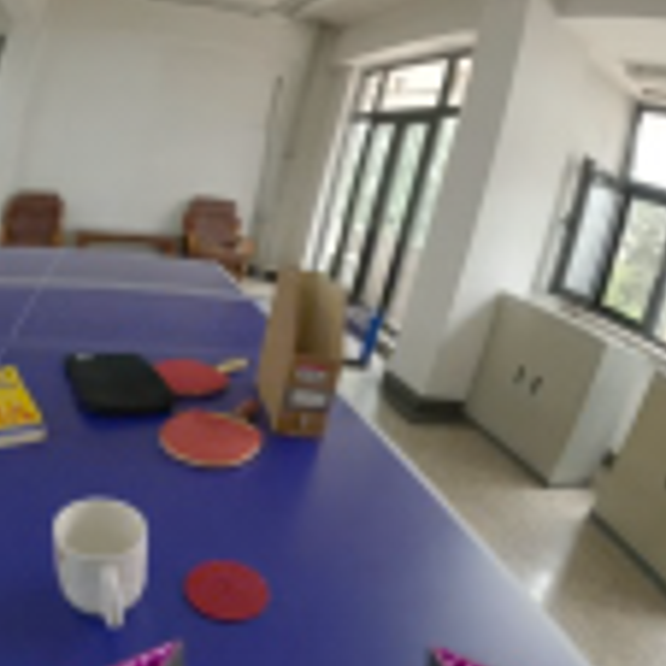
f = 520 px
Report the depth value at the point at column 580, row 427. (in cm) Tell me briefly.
About 265 cm from the camera.
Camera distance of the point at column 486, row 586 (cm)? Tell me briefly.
Roughly 59 cm.
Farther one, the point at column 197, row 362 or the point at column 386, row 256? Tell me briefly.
I'd go with the point at column 386, row 256.
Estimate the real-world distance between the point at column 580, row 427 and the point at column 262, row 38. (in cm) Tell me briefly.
It's about 592 cm.
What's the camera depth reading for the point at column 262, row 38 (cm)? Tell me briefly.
About 588 cm from the camera.
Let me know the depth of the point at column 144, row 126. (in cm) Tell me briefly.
I'd estimate 570 cm.
